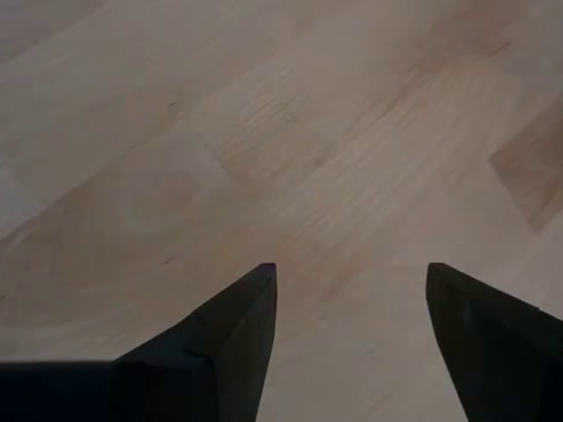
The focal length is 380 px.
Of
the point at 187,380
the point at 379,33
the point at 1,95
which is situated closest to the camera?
the point at 187,380

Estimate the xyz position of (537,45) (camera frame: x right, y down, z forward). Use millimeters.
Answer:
(116, -75, 161)

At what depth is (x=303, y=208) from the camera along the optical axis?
144 mm

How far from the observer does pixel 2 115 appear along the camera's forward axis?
0.416 feet

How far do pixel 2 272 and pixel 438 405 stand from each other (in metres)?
0.169

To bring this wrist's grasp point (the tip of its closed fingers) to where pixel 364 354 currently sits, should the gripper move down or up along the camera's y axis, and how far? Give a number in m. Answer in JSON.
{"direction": "down", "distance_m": 0.037}

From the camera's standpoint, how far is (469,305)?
76mm

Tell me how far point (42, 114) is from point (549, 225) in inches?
8.12

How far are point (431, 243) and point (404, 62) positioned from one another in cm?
7.5

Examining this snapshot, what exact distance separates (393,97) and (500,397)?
0.378 feet

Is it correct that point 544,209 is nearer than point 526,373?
No

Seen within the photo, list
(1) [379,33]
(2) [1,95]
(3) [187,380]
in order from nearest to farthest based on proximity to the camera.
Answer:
1. (3) [187,380]
2. (2) [1,95]
3. (1) [379,33]

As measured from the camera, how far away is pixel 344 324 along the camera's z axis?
5.79 inches

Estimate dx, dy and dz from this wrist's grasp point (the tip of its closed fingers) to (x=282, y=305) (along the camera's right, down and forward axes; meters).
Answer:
(-0.020, 0.015, 0.035)

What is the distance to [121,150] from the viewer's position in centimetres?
13.3

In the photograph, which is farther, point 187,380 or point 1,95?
point 1,95

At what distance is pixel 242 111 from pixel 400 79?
0.065 m

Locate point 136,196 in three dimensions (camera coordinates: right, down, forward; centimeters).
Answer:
(-4.9, -0.5, 13.4)

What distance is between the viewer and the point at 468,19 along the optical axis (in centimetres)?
15.5

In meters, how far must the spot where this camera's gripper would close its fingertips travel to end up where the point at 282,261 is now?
0.040

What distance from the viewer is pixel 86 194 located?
13.1 cm

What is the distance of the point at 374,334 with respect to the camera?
0.490 feet

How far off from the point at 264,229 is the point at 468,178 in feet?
0.294

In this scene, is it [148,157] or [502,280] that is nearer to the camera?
[148,157]

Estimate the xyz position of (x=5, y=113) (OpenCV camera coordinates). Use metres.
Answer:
(-0.086, -0.031, 0.127)

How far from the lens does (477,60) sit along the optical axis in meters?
0.156

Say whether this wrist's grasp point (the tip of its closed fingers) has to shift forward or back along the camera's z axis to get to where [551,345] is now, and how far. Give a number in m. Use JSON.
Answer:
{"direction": "back", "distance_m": 0.051}
